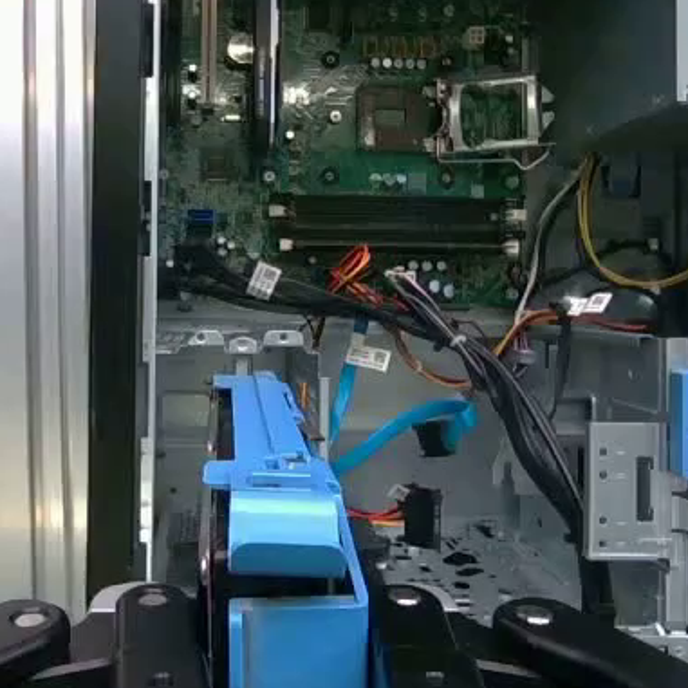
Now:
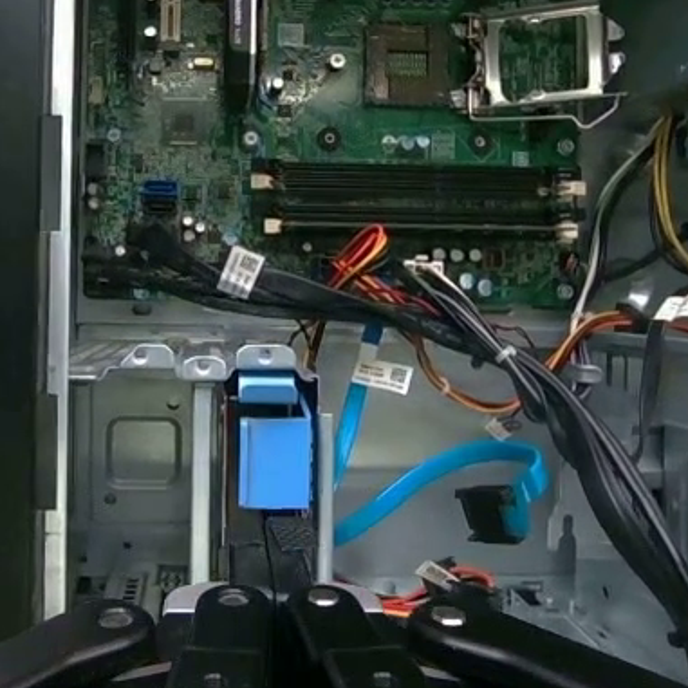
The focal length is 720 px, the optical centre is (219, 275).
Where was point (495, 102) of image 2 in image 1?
[457, 148]
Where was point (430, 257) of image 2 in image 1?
[406, 267]
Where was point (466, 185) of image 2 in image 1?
[435, 212]
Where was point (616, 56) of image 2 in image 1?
[548, 115]
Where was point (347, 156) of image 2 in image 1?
[343, 189]
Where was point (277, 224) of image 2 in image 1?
[289, 243]
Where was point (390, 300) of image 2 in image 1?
[374, 301]
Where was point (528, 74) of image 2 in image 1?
[483, 126]
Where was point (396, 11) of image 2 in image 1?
[381, 77]
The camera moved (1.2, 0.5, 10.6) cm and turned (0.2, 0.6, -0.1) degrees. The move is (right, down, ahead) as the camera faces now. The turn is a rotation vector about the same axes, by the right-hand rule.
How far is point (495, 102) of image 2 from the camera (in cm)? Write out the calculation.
Same point in image 1: (457, 148)
Lens distortion: small
With the camera's turn undone = (457, 148) rotated by (-0.2, -0.6, 0.1) degrees = (449, 151)
Disparity in y = 151 - 102 = 49 px
Pixels from centre = 151 - 275 = -124 px
Depth = (focal length * move down - pixels from centre * move ahead) / disparity = (720 * 0.5 - (-124) * 10.6) / 49 = (360 - (-1314.4)) / 49 = 1674.4 / 49 = 34.2 cm
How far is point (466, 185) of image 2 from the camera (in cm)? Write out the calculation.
Same point in image 1: (435, 212)
Lens distortion: small
With the camera's turn undone = (435, 212) rotated by (-0.2, -0.6, 0.1) degrees = (427, 215)
Disparity in x = 427 - 466 = -39 px
Pixels from centre = 427 - 219 = 208 px
Depth = (focal length * move right - pixels from centre * move ahead) / disparity = (720 * 1.2 - 208 * 10.6) / (-39) = (864 - 2204.8) / (-39) = -1340.8 / (-39) = 34.4 cm
